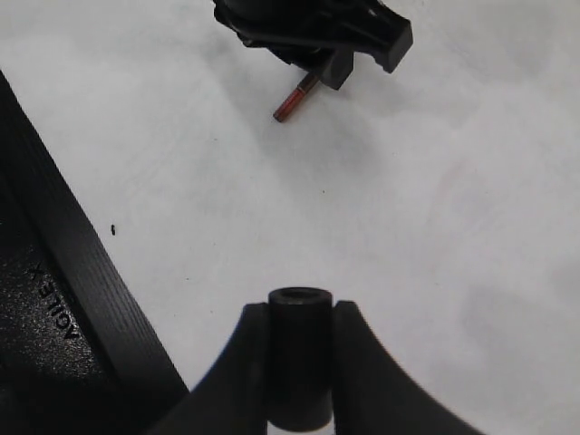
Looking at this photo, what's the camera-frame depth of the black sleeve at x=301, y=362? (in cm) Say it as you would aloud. ten centimetres
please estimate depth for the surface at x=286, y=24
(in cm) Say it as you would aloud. twenty-one centimetres
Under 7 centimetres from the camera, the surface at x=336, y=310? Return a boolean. false
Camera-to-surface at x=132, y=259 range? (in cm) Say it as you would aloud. thirty-three centimetres
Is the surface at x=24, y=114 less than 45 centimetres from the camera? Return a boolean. true
